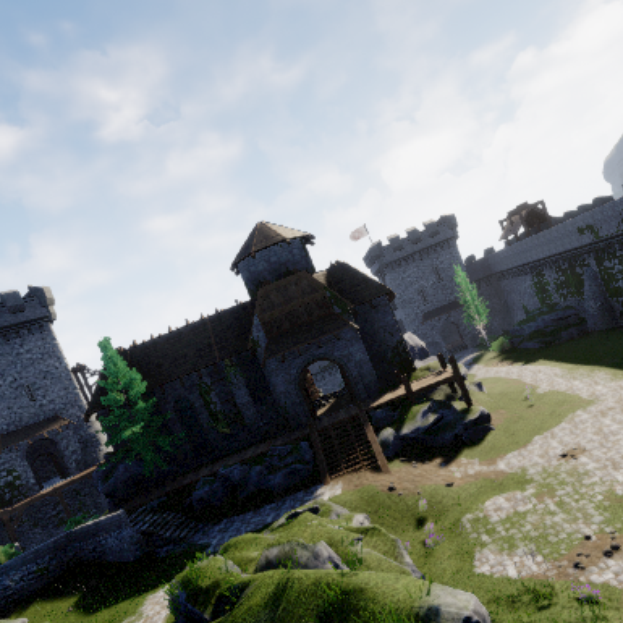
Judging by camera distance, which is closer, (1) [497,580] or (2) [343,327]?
(1) [497,580]

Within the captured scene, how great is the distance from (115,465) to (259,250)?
1650 centimetres

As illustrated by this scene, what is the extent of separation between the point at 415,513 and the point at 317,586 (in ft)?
35.7

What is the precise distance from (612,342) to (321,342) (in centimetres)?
2387

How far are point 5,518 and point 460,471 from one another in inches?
1407

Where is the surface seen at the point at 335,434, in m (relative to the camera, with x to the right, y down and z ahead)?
(1.48, 7.14, 29.24)

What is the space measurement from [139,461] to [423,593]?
995 inches

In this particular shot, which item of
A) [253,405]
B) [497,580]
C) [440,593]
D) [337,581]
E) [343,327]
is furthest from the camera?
[253,405]

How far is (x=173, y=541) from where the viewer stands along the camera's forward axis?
25929 millimetres

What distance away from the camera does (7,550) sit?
2649 cm

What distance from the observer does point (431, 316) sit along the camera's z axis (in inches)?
2629

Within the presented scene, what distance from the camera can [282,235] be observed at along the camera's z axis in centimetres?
3594

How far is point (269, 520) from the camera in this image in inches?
932

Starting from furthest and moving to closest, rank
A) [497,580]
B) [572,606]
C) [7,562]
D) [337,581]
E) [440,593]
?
1. [7,562]
2. [497,580]
3. [572,606]
4. [337,581]
5. [440,593]

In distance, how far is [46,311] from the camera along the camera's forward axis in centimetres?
4966

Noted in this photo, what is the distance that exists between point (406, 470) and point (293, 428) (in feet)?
30.6

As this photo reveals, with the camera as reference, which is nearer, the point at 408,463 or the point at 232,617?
the point at 232,617

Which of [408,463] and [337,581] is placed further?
[408,463]

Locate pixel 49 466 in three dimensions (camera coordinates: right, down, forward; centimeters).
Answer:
(-2627, 1590, 5333)

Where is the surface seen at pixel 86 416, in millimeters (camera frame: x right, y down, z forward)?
(-14722, 7090, 34955)

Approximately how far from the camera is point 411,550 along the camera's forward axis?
1914cm

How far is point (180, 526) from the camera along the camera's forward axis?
26721mm

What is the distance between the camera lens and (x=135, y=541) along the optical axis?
2576 centimetres
